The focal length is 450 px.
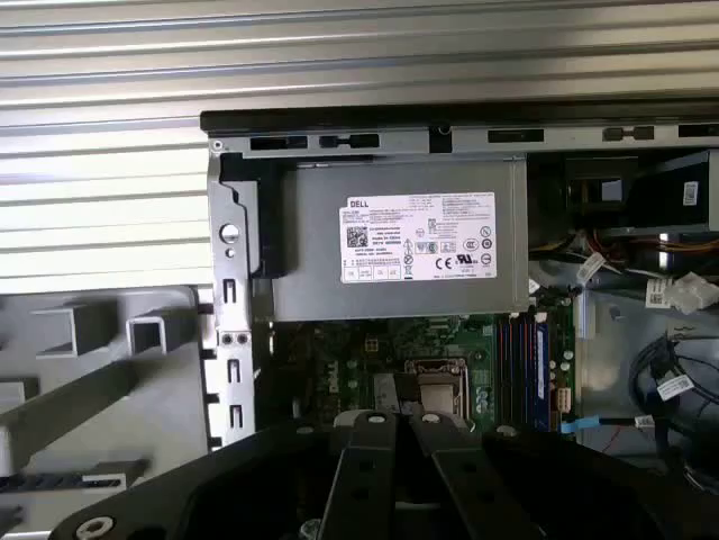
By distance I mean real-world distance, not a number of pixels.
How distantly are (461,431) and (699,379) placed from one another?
15.54 inches

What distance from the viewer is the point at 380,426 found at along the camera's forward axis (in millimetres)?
115

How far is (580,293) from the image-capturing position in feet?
1.216

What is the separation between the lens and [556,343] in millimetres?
369

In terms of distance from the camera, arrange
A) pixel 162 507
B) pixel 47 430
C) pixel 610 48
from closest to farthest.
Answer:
pixel 162 507 < pixel 47 430 < pixel 610 48

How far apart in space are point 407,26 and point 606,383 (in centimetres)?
34.9

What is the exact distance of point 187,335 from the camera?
0.374 meters

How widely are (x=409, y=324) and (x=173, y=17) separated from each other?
1.044 ft

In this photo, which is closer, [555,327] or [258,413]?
[258,413]

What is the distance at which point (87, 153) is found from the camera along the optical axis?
37.0 centimetres

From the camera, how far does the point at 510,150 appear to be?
0.211m

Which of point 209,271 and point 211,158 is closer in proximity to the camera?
point 211,158

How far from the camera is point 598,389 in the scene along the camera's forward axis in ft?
1.285

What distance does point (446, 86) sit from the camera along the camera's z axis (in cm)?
36.2

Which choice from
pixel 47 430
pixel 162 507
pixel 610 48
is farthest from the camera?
pixel 610 48

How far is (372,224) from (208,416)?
10.27 inches

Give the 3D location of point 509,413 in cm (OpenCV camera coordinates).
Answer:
(12.5, 11.6, 37.0)

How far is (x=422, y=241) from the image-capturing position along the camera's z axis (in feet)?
0.732

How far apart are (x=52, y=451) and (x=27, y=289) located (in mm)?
141

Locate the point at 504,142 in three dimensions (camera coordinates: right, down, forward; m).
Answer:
(0.069, -0.063, 0.211)

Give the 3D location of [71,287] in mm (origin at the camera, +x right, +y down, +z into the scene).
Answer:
(-248, 11, 378)

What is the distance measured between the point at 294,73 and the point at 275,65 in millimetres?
17

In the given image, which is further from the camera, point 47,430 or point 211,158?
point 47,430
